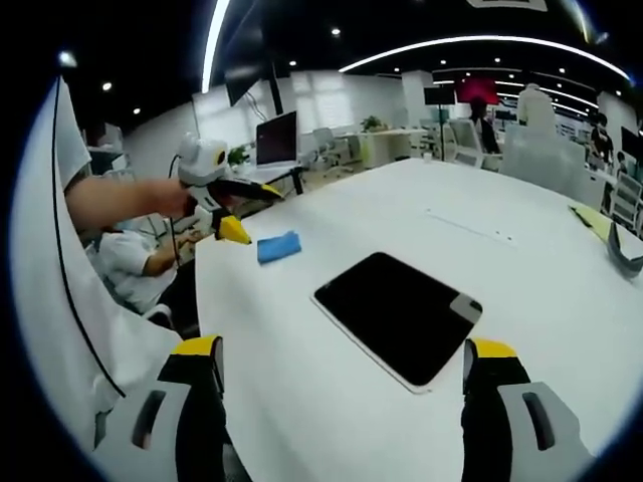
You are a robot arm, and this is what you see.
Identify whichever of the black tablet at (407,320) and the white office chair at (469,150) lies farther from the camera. the white office chair
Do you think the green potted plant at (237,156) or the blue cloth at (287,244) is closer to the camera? the blue cloth
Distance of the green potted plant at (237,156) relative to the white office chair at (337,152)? approximately 234.9 cm
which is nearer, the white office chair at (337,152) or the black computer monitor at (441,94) the black computer monitor
